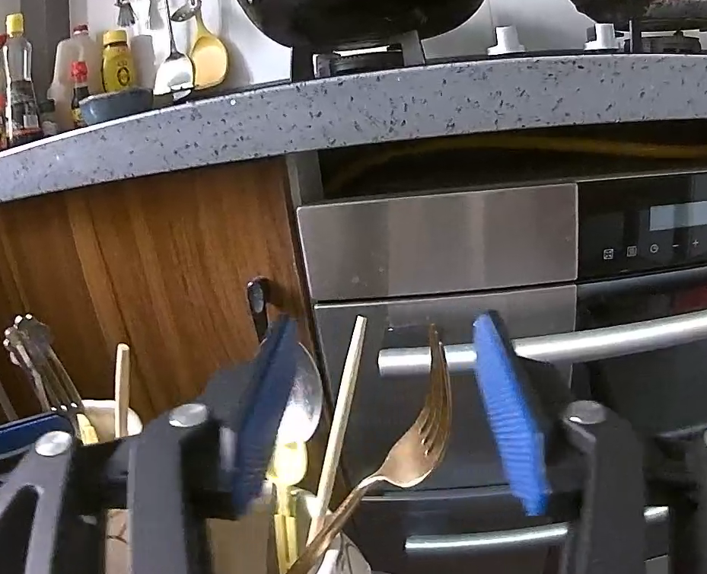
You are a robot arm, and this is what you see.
[request] I'm wondering how far the speckled grey counter at (465, 92) is from the steel oven at (655, 322). Round it. Don't use digits.
[reply] twenty-one centimetres
[request] closest to cam between the steel oven at (655, 322) and the spot at pixel (247, 33)?
[reply] the steel oven at (655, 322)
[request] Can you estimate how far the spot at pixel (477, 432) is from the spot at pixel (501, 369)? Round it. Don't use digits.
[reply] thirty-one centimetres
[request] depth of the speckled grey counter at (465, 92)
Round it. Don't use digits.
[reply] twenty-five centimetres
[request] Compare the spot at pixel (362, 436) with the spot at pixel (420, 84): which one is closer to the camera?
[reply] the spot at pixel (420, 84)
[request] The spot at pixel (472, 115) vs the spot at pixel (501, 369), which is nearer the lens?
[reply] the spot at pixel (501, 369)
[request] The spot at pixel (477, 432) — depth? Round it. Don't use digits.
[reply] thirty-nine centimetres
